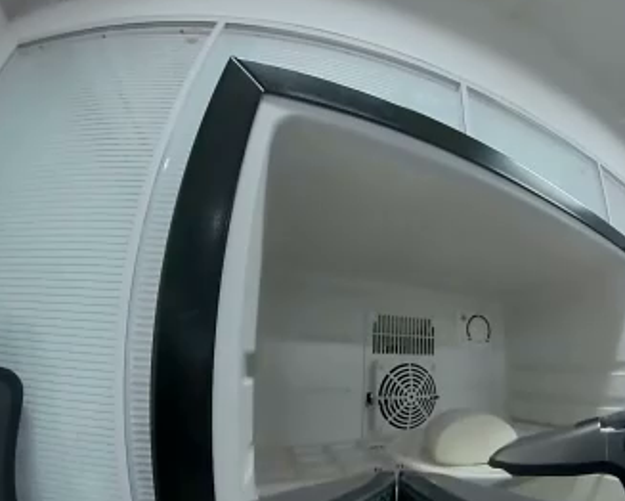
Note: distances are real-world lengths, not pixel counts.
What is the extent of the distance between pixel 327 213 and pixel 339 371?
180 millimetres

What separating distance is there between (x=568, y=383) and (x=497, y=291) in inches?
5.94

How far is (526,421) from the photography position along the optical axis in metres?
0.259

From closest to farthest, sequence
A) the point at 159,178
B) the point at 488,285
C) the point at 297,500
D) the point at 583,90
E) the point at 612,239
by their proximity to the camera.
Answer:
the point at 297,500 → the point at 612,239 → the point at 488,285 → the point at 159,178 → the point at 583,90

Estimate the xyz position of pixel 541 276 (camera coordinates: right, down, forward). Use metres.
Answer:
(0.245, 0.015, 0.250)

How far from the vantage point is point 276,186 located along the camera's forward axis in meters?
0.167

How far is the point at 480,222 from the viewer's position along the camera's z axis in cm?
18.2

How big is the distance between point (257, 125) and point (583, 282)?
1.147 feet

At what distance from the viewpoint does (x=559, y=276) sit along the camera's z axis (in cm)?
24.0

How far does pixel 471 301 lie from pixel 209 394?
14.27 inches

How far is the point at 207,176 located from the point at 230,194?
1.1 cm

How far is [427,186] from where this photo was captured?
0.158 m

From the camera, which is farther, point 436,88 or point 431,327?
point 436,88

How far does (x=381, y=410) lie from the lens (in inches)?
10.87

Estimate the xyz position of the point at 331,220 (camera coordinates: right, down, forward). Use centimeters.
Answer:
(1.3, -2.0, 20.3)

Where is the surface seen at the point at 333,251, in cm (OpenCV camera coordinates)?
(1.8, 0.1, 25.3)

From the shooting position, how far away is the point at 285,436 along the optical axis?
0.256 meters

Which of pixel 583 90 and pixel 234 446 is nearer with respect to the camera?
pixel 234 446

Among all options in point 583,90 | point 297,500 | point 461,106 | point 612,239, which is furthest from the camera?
point 583,90

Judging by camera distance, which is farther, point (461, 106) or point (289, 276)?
point (461, 106)

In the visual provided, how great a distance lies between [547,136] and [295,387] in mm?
1813

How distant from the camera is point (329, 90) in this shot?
138mm

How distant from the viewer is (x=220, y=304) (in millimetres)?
99
